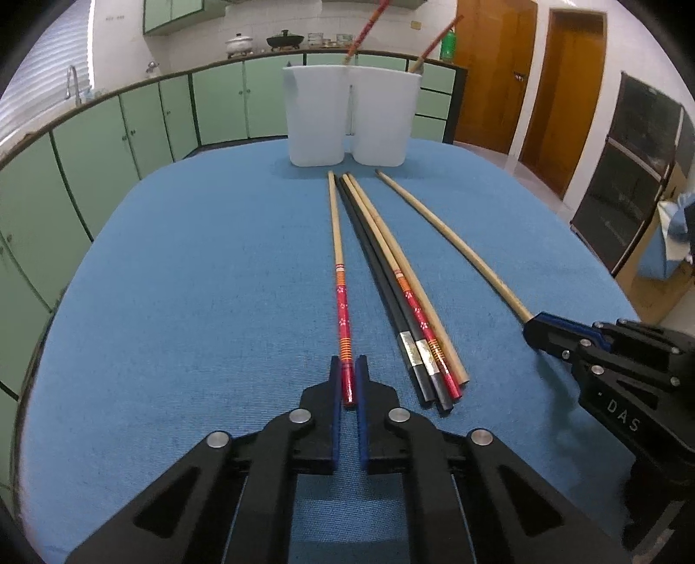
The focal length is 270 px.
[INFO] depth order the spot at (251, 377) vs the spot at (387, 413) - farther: the spot at (251, 377)
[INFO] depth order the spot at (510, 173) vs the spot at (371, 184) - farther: the spot at (510, 173)
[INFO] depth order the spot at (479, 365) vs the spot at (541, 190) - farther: the spot at (541, 190)
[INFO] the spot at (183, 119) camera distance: 141.7 cm
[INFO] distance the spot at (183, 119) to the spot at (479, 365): 231.2 cm
